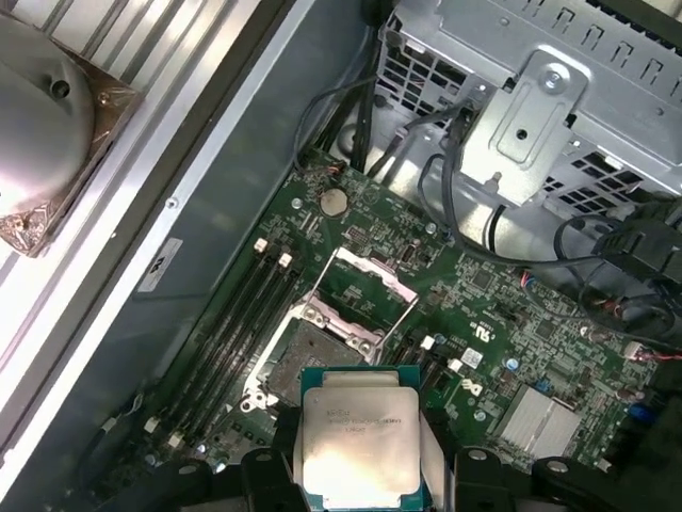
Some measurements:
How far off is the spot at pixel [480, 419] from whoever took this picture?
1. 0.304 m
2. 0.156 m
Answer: 1. 0.304 m
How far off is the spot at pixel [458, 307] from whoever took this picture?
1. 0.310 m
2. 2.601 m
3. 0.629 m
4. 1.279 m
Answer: 1. 0.310 m
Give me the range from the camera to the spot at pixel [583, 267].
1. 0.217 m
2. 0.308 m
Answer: 2. 0.308 m
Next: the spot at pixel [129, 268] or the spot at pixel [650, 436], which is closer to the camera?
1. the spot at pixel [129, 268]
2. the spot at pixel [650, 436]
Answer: 1. the spot at pixel [129, 268]
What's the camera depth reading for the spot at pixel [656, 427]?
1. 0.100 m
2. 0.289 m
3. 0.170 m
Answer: 2. 0.289 m
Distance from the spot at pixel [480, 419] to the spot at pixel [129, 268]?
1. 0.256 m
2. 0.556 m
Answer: 1. 0.256 m
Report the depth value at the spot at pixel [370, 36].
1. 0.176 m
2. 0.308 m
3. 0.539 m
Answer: 2. 0.308 m
